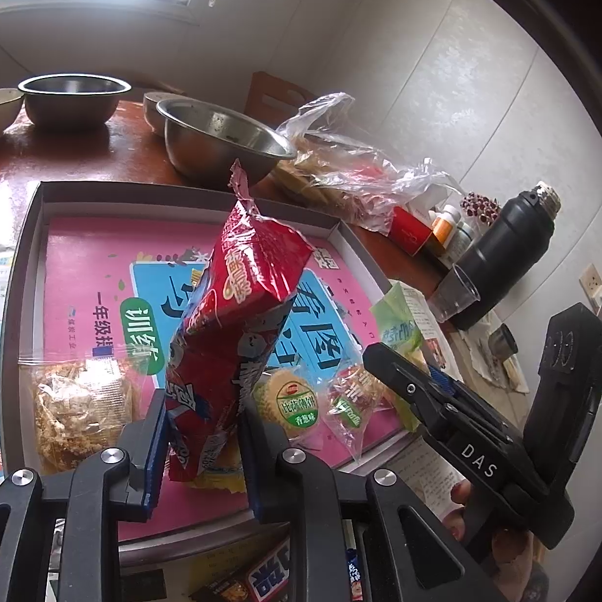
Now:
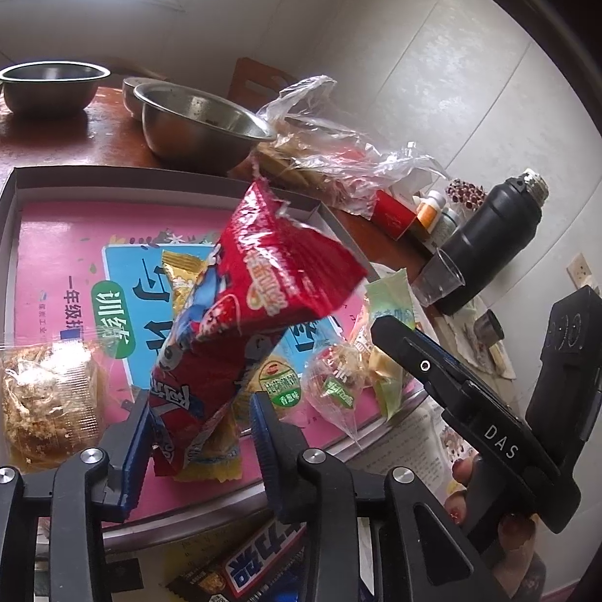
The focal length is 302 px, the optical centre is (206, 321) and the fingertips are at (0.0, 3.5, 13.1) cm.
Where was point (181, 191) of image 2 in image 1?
[205, 208]
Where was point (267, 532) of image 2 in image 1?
[288, 544]
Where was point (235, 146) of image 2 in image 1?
[256, 164]
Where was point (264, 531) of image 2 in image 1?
[286, 543]
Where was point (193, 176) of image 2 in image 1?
[216, 194]
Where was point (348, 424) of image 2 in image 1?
[355, 444]
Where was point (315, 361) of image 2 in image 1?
[332, 380]
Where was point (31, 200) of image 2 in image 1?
[57, 214]
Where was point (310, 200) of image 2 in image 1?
[329, 218]
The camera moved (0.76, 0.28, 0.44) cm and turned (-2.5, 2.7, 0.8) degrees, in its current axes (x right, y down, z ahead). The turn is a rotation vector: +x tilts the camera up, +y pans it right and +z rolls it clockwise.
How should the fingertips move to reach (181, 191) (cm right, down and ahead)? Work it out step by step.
Same point in image 1: (205, 208)
Lens distortion: small
Corrected for the turn = (205, 208) rotated by (2.5, -2.7, -0.8) degrees = (189, 193)
Shift in x = 189 − 181 = 8 px, too small to triangulate
Depth by eye ≈ 23.3 cm
Right of the camera ≈ -2.1 cm
Down from the camera ≈ -10.8 cm
From the fingertips = (right, down, depth) − fingertips = (-2.1, -10.8, 23.3) − (0.0, 3.5, 13.1) = (-2.1, -14.3, 10.2) cm
If I closed now, would that point be between the fingertips? no
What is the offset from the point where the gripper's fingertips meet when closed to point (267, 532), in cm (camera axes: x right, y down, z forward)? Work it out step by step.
Same point in image 1: (288, 544)
Lens distortion: too large to triangulate
Depth by eye ≈ 11.6 cm
Right of the camera ≈ 2.9 cm
Down from the camera ≈ 10.1 cm
From the fingertips = (right, down, depth) − fingertips = (2.9, 10.1, 11.6) − (0.0, 3.5, 13.1) = (2.9, 6.6, -1.5) cm
If I closed now, would that point be between the fingertips? no
